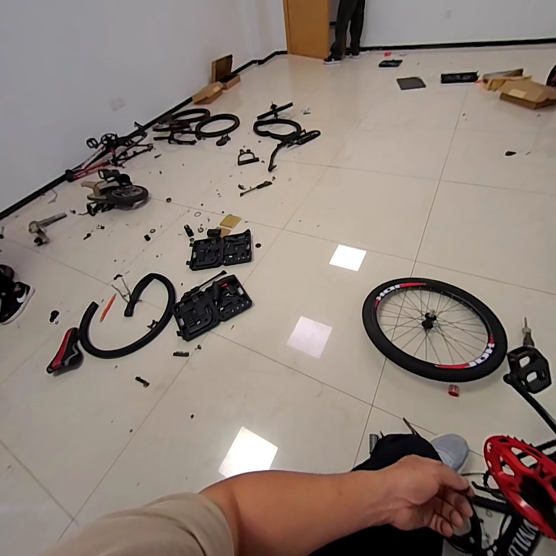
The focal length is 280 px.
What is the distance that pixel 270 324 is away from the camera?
130.9 cm

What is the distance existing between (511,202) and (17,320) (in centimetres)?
290.7

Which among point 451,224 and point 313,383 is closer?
point 313,383

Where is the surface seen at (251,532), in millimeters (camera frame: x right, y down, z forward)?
(-30, 291, 316)

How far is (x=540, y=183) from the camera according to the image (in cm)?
169.7

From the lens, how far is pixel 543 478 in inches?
17.48

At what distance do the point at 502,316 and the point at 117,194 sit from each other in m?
2.49

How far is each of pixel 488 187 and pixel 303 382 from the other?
1.73 m

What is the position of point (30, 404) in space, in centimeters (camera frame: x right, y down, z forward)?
(-105.7, 54.2, 118.2)

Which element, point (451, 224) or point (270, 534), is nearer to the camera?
point (270, 534)

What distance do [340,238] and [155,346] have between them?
112.4cm

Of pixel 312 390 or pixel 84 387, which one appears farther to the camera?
pixel 84 387

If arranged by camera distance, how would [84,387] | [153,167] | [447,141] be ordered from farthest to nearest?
[153,167] → [447,141] → [84,387]

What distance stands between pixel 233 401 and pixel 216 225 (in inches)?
45.92

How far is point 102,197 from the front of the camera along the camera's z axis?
2.13 metres

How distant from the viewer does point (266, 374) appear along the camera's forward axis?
116.1 centimetres

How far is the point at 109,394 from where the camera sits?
1.19m

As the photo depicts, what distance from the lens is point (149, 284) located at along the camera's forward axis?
1.55 meters

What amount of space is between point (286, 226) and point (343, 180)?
2.113ft

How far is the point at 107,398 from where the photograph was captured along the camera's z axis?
1.18 meters

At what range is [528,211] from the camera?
5.203 feet

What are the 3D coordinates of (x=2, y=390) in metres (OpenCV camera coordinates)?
(-1.250, 0.510, 1.254)

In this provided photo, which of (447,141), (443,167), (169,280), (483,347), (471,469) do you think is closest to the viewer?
(471,469)
